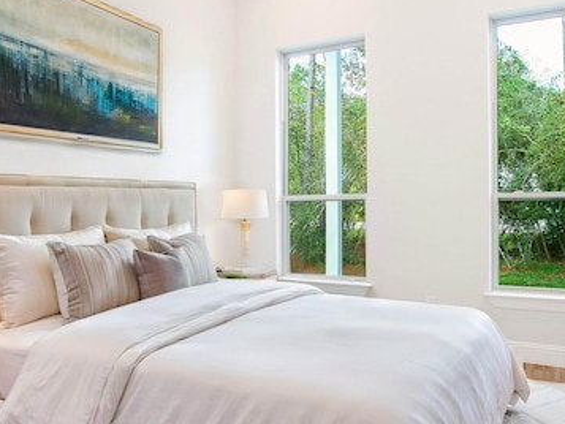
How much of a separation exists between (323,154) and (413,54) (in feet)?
3.74

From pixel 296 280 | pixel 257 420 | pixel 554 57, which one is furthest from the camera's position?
pixel 296 280

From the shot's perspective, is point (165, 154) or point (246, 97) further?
point (246, 97)

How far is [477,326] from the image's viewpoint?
2.23 m

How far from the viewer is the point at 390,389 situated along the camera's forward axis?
1.49m

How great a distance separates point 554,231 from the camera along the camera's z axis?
11.4ft

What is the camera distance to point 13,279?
2.48 meters

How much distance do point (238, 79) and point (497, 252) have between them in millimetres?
2697

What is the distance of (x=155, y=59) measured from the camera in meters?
3.76

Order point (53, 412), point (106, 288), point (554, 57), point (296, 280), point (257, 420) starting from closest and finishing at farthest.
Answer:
1. point (257, 420)
2. point (53, 412)
3. point (106, 288)
4. point (554, 57)
5. point (296, 280)

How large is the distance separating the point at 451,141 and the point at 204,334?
2431 mm

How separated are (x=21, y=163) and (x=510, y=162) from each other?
3.19 metres

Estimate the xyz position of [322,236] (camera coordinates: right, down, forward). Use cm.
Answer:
(36, 21, 442)

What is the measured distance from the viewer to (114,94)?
11.3 feet

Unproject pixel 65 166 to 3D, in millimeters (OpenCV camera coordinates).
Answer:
(-1299, -279, 3173)

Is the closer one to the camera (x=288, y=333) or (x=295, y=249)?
(x=288, y=333)

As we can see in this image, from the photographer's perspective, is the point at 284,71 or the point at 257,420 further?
the point at 284,71

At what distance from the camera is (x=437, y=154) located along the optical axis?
12.1 feet

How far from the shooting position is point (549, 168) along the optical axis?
136 inches

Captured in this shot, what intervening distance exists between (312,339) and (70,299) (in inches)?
47.1

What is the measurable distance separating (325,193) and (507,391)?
241 cm

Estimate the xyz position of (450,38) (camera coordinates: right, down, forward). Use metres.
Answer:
(1.25, -1.30, 3.63)

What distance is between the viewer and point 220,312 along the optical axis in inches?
91.7
